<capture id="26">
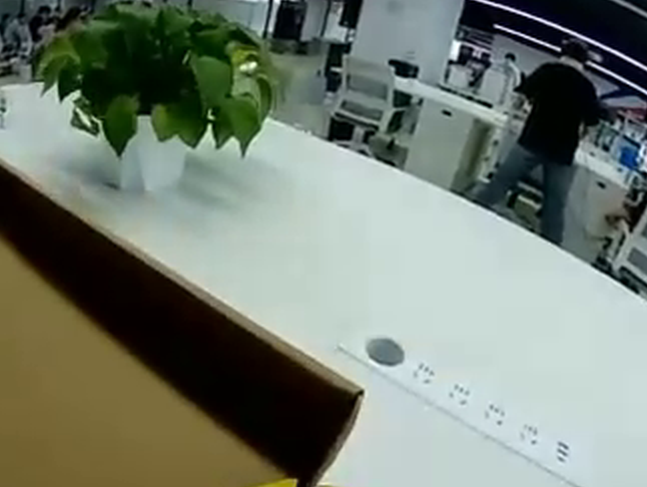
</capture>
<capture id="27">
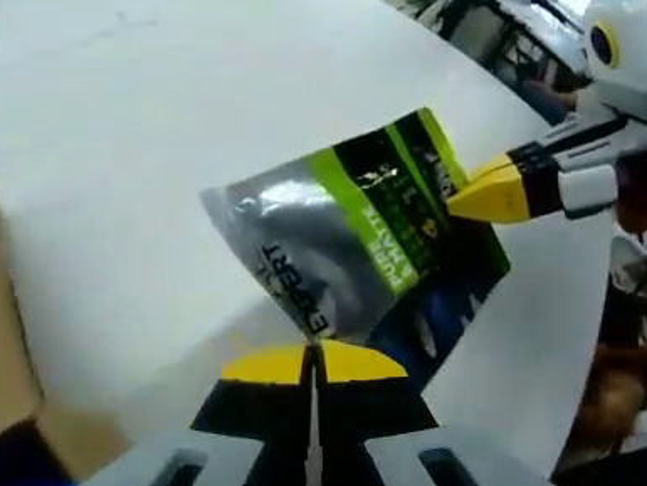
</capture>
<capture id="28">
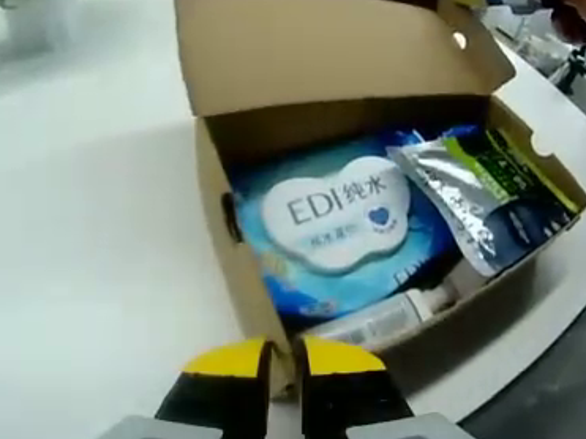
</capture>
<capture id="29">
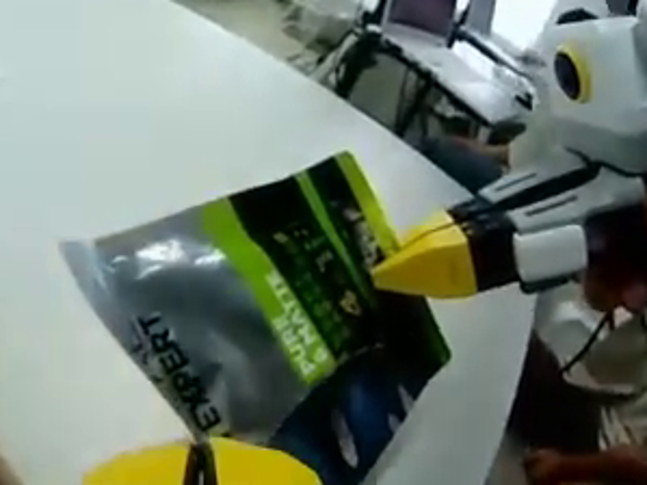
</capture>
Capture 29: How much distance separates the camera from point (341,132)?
roughly 60.3 cm

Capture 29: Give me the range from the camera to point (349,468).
roughly 15.7 cm

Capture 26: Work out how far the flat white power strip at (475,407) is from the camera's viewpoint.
roughly 36.9 cm

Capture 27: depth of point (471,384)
roughly 20.5 cm

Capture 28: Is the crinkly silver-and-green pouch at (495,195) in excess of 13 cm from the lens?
yes

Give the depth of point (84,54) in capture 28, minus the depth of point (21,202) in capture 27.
22.2 cm

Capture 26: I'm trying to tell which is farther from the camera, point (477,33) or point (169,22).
point (477,33)

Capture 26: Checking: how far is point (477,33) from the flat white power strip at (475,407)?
roughly 629.8 cm

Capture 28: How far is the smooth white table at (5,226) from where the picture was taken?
roughly 21.0 cm

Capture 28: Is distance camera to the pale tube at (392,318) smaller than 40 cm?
yes

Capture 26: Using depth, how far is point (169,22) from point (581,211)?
roughly 272.1 cm

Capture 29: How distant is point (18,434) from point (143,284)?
roughly 13.2 cm

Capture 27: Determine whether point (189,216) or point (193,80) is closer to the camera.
point (189,216)

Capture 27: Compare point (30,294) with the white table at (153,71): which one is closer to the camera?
point (30,294)

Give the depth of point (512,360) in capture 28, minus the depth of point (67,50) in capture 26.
-27.4 cm

